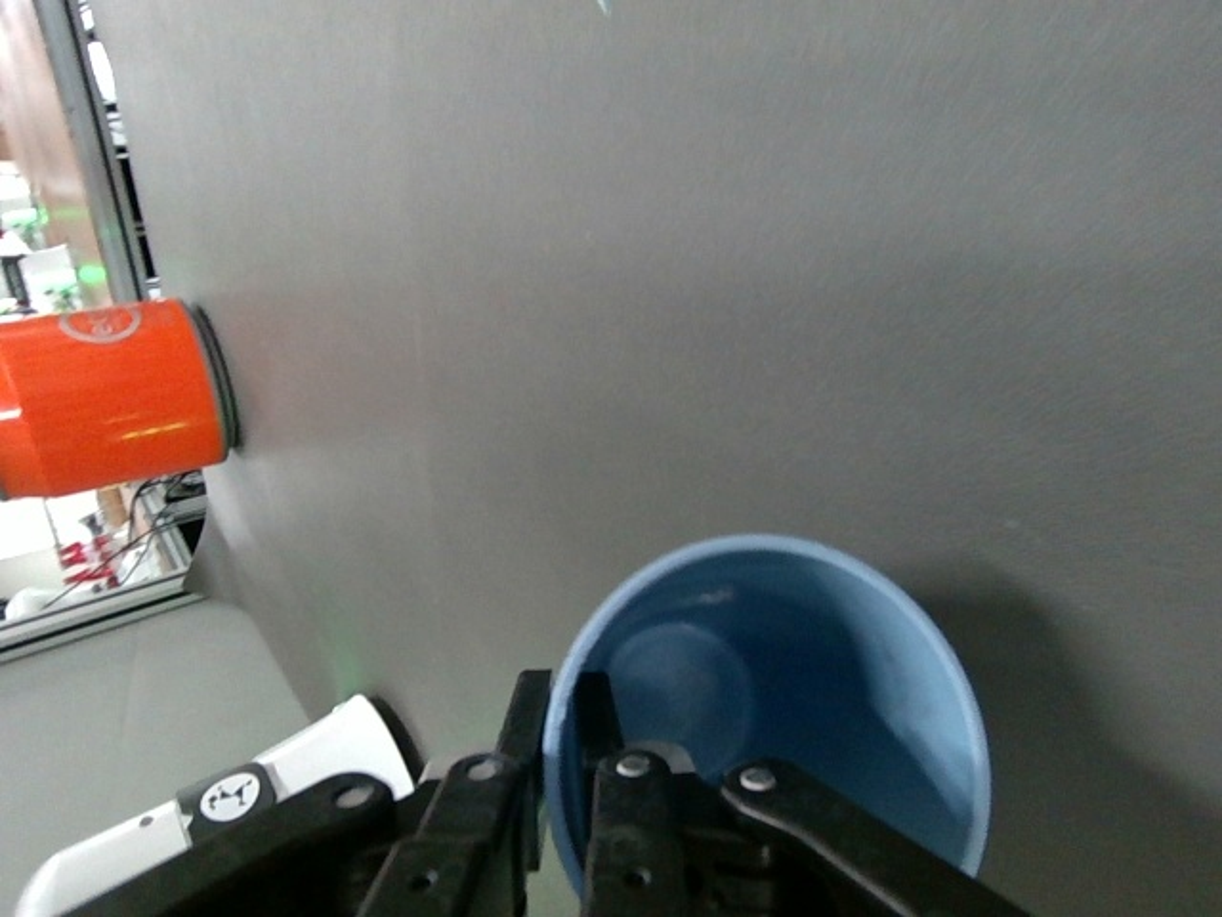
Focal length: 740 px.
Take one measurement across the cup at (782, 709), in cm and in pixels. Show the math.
Actual size ≈ 8.0 cm
Endpoints: (549, 720), (975, 700)
Size in the image = √((975 − 549)² + (720 − 700)²) = 426 px
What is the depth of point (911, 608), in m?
0.15
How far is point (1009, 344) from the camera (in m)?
0.15
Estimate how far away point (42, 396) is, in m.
0.65
